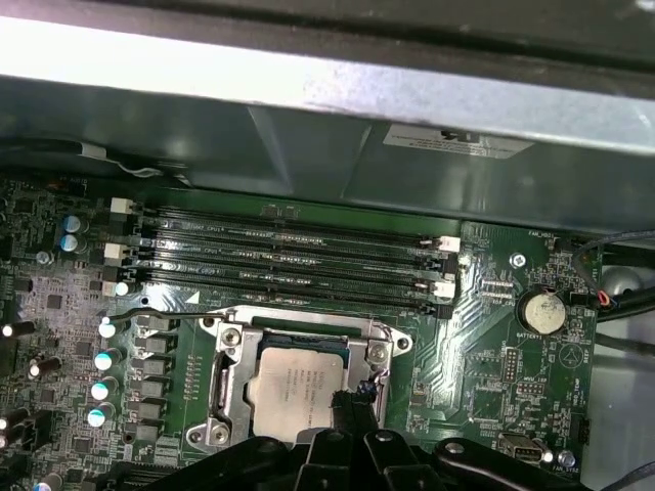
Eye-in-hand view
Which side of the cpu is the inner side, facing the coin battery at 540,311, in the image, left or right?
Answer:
Right.
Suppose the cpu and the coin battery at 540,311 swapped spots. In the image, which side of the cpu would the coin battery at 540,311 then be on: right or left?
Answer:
Left.
